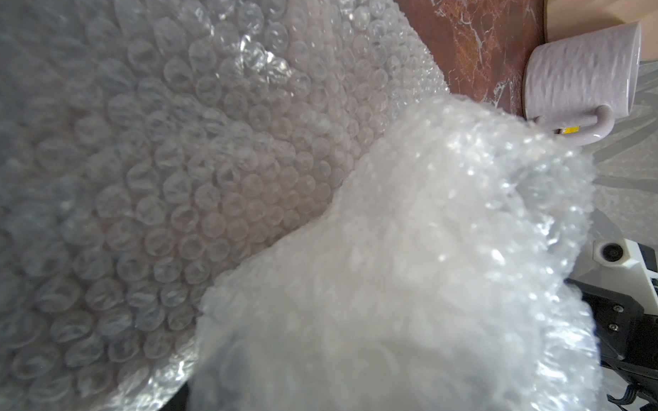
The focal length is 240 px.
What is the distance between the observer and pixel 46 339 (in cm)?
7.2

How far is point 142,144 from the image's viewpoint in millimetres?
79

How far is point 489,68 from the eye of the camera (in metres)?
0.239

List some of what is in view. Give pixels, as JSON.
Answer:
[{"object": "wrap", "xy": [413, 266]}]

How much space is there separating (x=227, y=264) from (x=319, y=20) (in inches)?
4.19

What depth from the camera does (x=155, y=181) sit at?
0.267ft

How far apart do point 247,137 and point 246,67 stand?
24 millimetres

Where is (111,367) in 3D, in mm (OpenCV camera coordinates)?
(-74, 51, 81)

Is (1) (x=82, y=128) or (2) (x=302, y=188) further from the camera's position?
(2) (x=302, y=188)

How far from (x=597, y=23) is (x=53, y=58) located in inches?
18.79

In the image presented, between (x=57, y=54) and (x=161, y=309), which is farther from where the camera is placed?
(x=161, y=309)

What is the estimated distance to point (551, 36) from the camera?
0.316 meters

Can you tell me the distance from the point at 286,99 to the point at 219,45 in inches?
1.14

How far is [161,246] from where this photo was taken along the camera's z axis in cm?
8.5

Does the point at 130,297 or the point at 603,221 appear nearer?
the point at 130,297

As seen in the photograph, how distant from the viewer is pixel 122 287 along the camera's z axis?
0.080m

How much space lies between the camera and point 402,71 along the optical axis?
151 mm

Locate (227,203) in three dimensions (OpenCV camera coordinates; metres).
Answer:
(-0.041, -0.001, 0.095)
